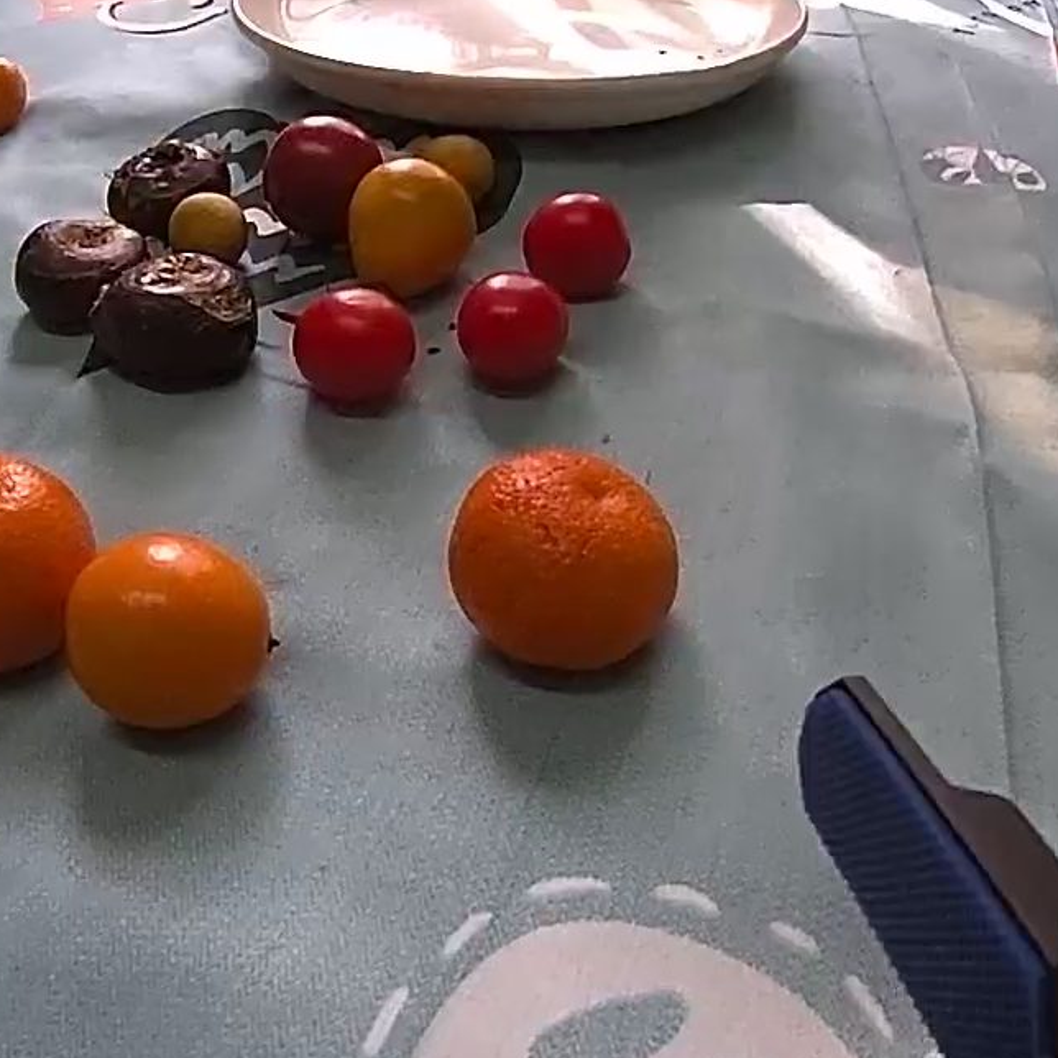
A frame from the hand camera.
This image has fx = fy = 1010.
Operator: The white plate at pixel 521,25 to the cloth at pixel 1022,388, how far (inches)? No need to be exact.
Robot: roughly 12 inches
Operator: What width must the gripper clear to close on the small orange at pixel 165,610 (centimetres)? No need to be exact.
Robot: roughly 4 centimetres
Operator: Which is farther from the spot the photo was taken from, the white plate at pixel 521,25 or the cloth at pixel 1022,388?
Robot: the white plate
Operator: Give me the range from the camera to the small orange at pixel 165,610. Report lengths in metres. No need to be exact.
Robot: roughly 0.17 metres
